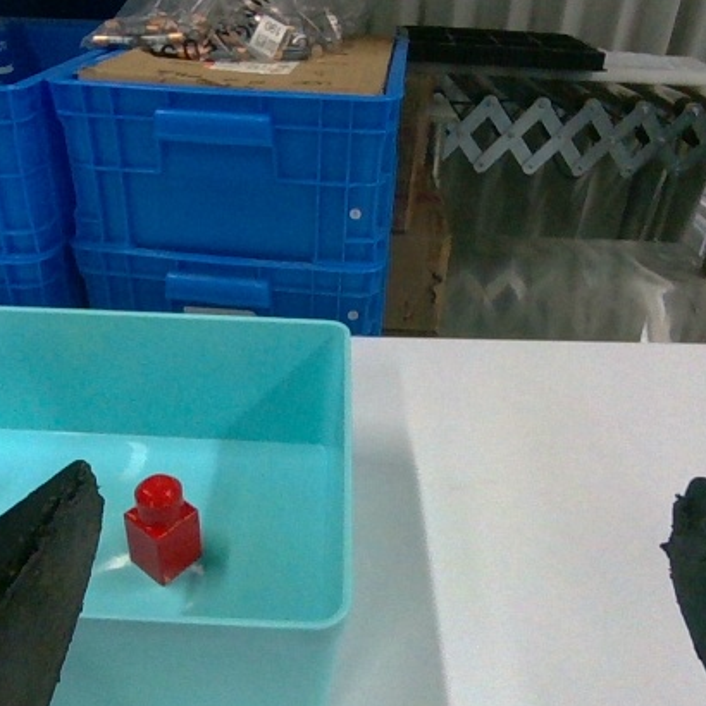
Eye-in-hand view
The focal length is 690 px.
### If the camera were focused on the red block at (162, 529), would switching to the folding roller conveyor mean focusing nearer?
no

### From the camera's view, which of the two is not the leftmost: the red block at (162, 529) or the folding roller conveyor?
the folding roller conveyor

### Would a leftward swipe starting at the red block at (162, 529), as seen by the camera, head toward the folding roller conveyor?
no

### When handing tools across in bottom-to-top image order, which of the folding roller conveyor or the red block at (162, 529) passes over last?
the folding roller conveyor

### To bring the camera into contact with one of the folding roller conveyor or the red block at (162, 529), which needs less travel?
the red block

